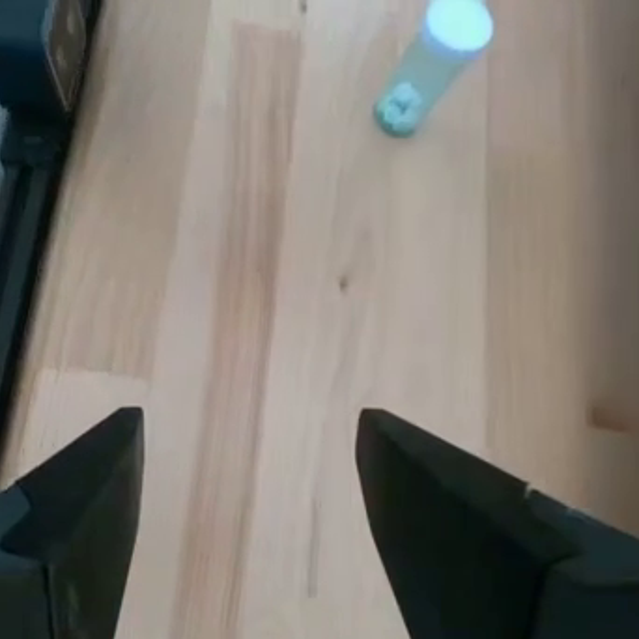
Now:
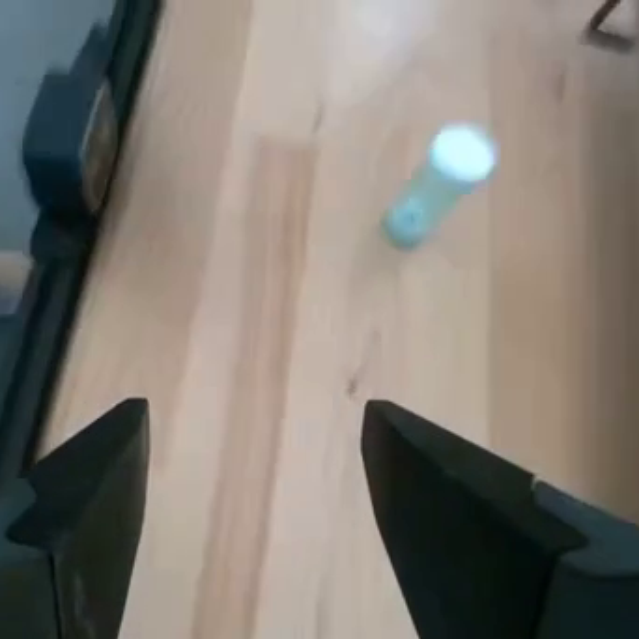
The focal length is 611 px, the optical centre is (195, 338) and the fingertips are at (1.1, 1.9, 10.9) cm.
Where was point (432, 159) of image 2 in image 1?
[426, 35]
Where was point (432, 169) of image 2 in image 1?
[426, 46]
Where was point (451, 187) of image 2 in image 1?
[446, 65]
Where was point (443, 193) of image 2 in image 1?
[439, 72]
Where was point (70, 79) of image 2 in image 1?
out of view
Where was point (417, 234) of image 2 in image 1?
[410, 123]
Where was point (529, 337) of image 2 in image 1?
[528, 228]
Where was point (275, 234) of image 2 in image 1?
[259, 126]
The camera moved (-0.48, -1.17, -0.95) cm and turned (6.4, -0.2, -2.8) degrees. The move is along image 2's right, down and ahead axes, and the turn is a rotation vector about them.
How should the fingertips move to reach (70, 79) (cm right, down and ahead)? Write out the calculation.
Same point in image 1: out of view, so can't triangulate
Depth ≈ 24.9 cm
Right of the camera = (x - centre x) · depth / focal length = (70 - 195) · 24.9 / 611 = -5.1 cm
Down from the camera = (y - centre y) · depth / focal length = (79 - 338) · 24.9 / 611 = -10.6 cm
Offset = (right, down, depth) - fingertips = (-5.1, -10.6, 24.9) - (1.1, 1.9, 10.9) = (-6.2, -12.5, 14.0) cm
Is that point where the fingertips would close? no
